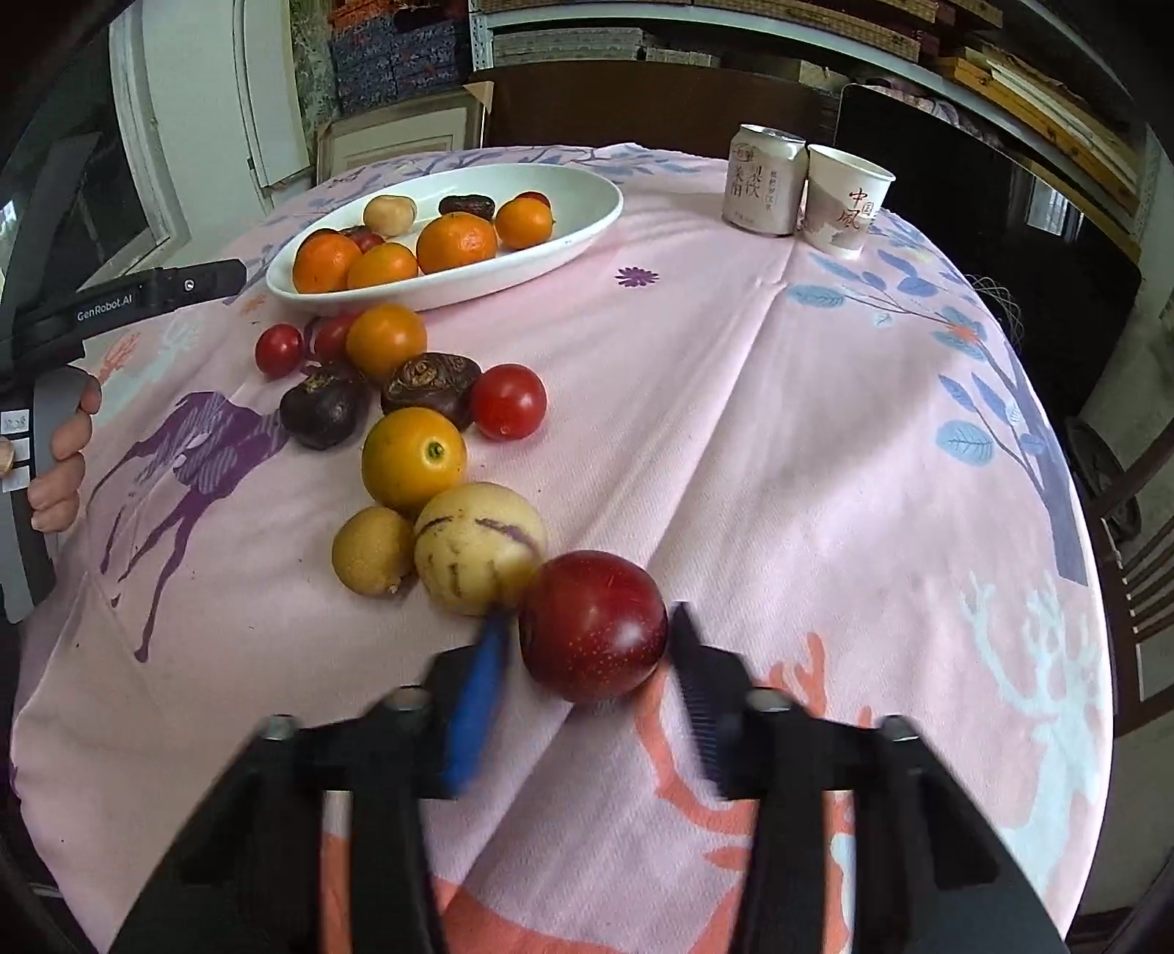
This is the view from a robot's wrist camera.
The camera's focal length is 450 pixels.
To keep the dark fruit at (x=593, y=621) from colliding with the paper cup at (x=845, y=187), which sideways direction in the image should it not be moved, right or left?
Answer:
Right.
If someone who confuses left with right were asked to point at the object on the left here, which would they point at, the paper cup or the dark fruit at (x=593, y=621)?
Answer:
The paper cup.
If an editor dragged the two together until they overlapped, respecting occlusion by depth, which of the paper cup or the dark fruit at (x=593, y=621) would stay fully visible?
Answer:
The dark fruit.
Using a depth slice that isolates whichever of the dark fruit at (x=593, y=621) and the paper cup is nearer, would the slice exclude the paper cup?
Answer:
Yes.
